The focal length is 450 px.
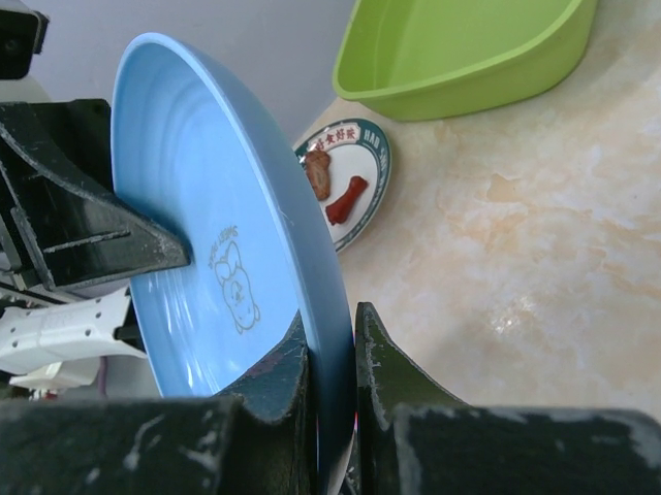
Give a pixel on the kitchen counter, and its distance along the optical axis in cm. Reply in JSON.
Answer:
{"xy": [588, 258], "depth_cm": 32.5}

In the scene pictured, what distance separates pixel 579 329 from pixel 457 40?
36.8 centimetres

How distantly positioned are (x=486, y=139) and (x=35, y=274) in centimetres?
38.5

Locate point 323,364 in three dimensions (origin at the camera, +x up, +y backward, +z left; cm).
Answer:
(-2.6, -9.8, 0.1)

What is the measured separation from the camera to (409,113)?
478 millimetres

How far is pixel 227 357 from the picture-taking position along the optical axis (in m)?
0.21

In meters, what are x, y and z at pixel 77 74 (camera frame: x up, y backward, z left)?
(0.220, -0.582, 0.321)

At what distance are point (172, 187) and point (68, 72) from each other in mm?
478

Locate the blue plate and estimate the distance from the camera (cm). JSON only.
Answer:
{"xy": [216, 196], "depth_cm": 19.2}

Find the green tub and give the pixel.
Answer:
[454,63]

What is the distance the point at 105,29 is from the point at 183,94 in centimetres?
49.2

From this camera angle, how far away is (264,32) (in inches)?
24.83

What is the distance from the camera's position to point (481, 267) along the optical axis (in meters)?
0.38

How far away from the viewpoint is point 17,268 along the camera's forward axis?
0.24 m

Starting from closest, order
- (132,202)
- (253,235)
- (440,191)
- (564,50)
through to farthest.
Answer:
(253,235), (132,202), (564,50), (440,191)

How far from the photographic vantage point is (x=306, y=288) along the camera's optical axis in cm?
9.9

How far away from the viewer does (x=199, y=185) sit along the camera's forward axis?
200 mm

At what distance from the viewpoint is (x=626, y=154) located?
0.34 m

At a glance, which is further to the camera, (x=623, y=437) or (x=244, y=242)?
(x=244, y=242)

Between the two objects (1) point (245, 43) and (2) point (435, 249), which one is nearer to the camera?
(2) point (435, 249)
